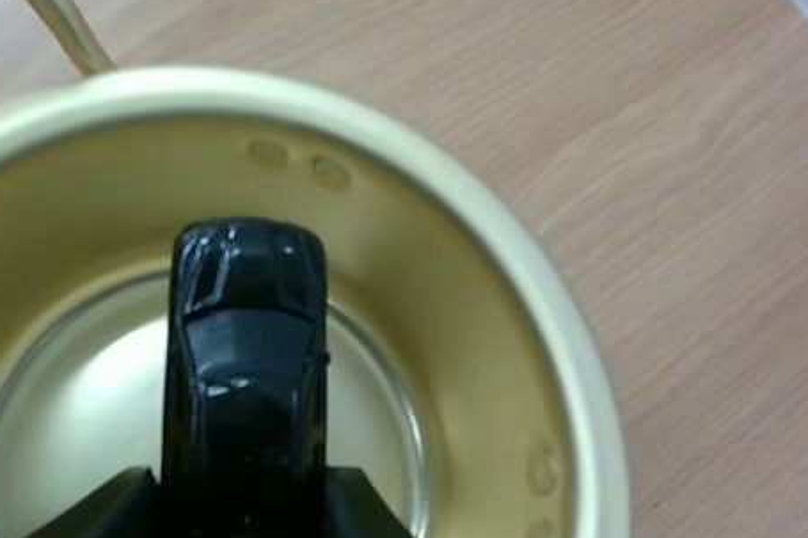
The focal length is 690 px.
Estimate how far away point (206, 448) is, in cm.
10.9
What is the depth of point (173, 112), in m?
0.14
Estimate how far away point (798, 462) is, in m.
0.22
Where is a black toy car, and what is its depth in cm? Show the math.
Pixel: (245, 382)
Edge pixels: (164, 418), (325, 423)
Apparent span = √((325 − 164)² + (423 − 418)²) = 161 px
Real span ≈ 2.6 cm
Depth = focal length × real span ÷ apparent span = 690 × 2.6 ÷ 161 = 11.1 cm
